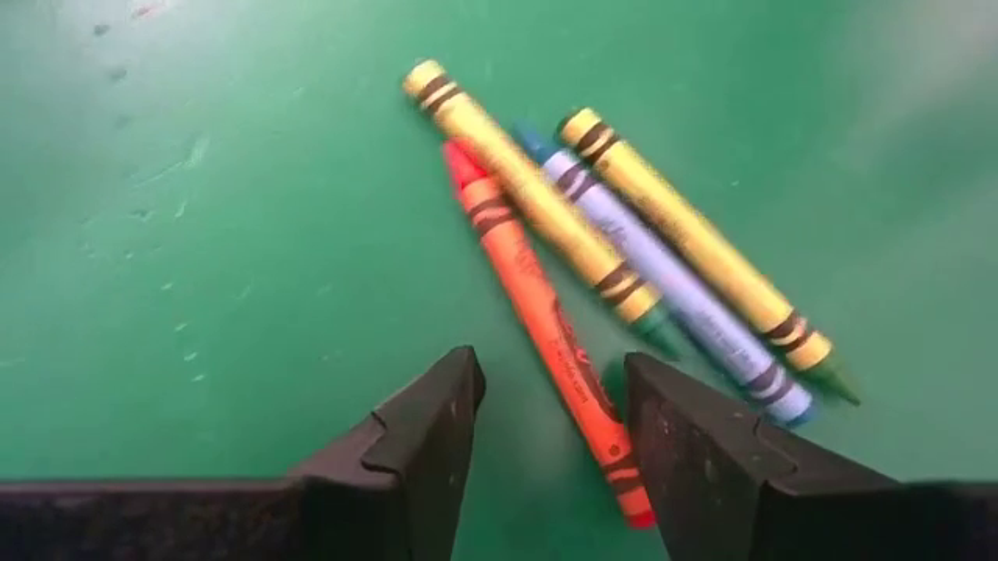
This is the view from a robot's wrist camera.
Query: If the fingertips moved straight toward the yellow crayon at (530, 197) and could travel 0.022 meters, would they reach it?
Options: No | Yes
Result: No
Query: In the image, should the yellow crayon at (530, 197) move up or down to reach the red-orange crayon at (545, 318)?
Options: up | down
Result: down
Query: Without touching the camera, which way should the blue crayon at (671, 289) be moved sideways so that it's centred horizontally in the frame?
Options: right | left
Result: left
Query: Tell me if the blue crayon at (671, 289) is up or down from the yellow crayon at (530, 197) in this photo.
Options: down | up
Result: down
